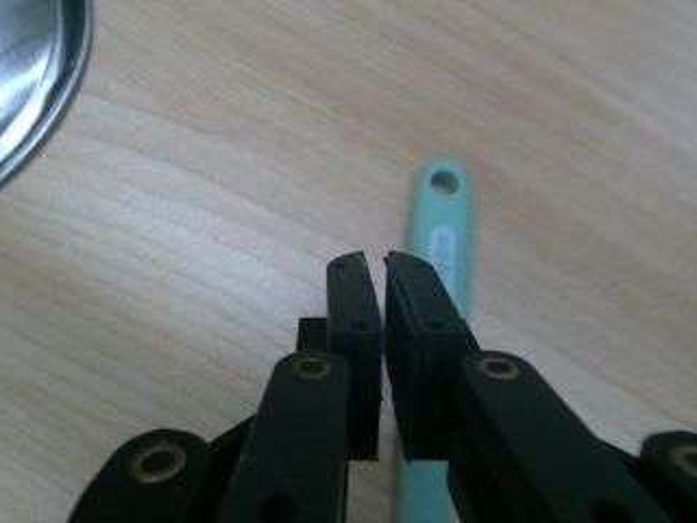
In this photo, does the point at column 38, row 79 lie less than 3 inches from the point the shot was taken from? Answer: no
The point at column 528, row 356: less than 2 inches from camera? Answer: no
Length of the straight line joining the point at column 663, row 371 and the point at column 528, row 356? Answer: 1.5 inches
What is the depth value of the point at column 66, row 371? Answer: 4.8 inches
From the camera's viewpoint, is the point at column 388, row 502 closer in than the point at column 412, row 99? Answer: yes
What distance is there between the point at column 38, row 79 and the point at column 451, row 31? Answer: 5.2 inches
How far is the point at column 663, row 371 from where the picture was taken? Answer: 5.1 inches
What is the depth value of the point at column 451, row 31? Answer: 6.2 inches
